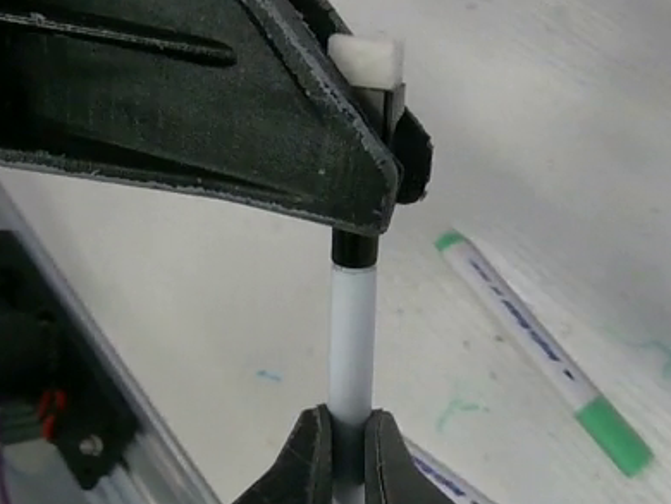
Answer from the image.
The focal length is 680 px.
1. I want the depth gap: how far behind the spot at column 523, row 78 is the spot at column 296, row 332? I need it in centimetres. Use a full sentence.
The spot at column 296, row 332 is more remote from the camera than the spot at column 523, row 78 by 6.9 centimeters.
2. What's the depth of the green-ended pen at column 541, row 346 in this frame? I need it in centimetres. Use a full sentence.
Relative to the camera, the green-ended pen at column 541, row 346 sits at a depth of 26.7 centimeters.
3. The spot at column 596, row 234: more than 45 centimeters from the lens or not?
no
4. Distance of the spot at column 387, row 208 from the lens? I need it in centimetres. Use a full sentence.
Measured from the camera, the spot at column 387, row 208 is 11.0 centimeters away.
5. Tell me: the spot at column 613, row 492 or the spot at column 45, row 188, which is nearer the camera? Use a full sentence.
In the comparison between the spot at column 613, row 492 and the spot at column 45, row 188, the closer to the camera is the spot at column 613, row 492.
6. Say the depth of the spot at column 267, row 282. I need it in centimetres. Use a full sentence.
The spot at column 267, row 282 sits 36.5 centimeters from the camera.
